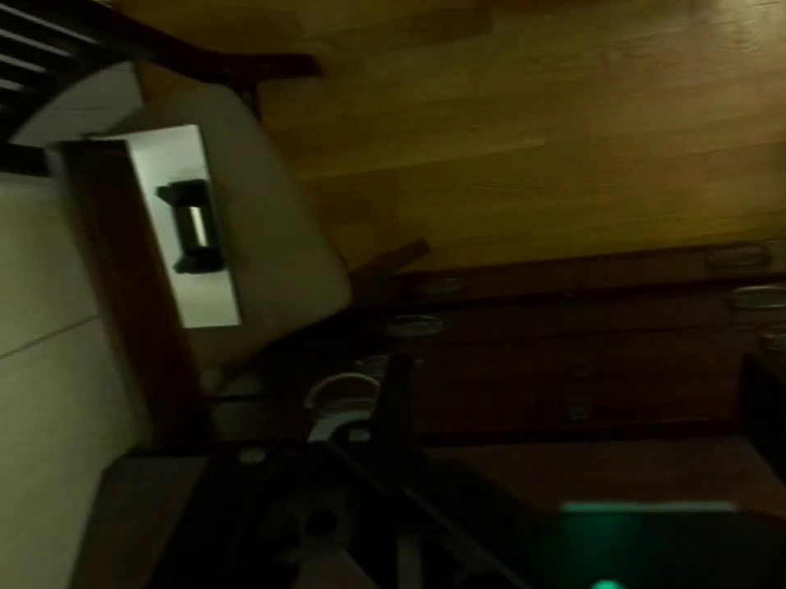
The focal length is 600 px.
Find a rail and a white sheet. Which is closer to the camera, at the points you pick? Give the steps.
Rail: pixel (137, 298), depth ≈ 66.4 cm
White sheet: pixel (213, 303), depth ≈ 93.0 cm
Compare the depths: 66.4 < 93.0
Answer: rail
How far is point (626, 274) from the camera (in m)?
1.050
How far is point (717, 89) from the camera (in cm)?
116.3
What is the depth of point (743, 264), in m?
1.023
